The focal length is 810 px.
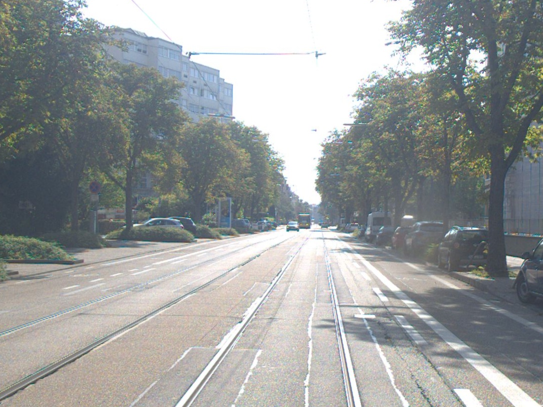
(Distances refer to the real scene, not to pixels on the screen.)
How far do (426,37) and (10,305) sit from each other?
1292 cm

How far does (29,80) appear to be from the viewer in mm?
26856

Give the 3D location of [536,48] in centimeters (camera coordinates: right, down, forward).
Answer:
(695, -388, 2074)

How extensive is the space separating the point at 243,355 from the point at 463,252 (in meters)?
19.1

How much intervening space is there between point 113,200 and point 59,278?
122 feet

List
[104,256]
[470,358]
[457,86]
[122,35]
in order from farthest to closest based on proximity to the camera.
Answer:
[104,256] > [122,35] > [457,86] > [470,358]

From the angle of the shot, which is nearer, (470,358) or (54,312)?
(470,358)

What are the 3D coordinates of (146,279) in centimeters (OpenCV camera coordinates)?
(-325, 190, 2135)

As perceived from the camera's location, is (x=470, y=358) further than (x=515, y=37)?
No

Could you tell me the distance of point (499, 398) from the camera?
7.08 m

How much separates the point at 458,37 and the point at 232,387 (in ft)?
54.7

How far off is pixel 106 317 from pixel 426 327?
198 inches

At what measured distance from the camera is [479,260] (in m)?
27.0

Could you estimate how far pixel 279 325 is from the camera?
12.2 metres

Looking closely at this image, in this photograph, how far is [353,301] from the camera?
16.0 metres

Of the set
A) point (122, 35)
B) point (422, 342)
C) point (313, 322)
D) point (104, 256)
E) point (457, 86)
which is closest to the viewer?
point (422, 342)

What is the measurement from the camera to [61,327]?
1181cm

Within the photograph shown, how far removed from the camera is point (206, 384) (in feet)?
25.6

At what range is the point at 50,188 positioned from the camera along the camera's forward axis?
49.7m

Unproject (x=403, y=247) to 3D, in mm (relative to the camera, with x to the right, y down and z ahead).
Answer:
(7188, 2300, 43620)

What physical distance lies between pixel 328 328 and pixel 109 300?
5935 mm

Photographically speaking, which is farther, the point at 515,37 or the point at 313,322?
the point at 515,37

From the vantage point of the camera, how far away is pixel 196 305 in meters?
14.8
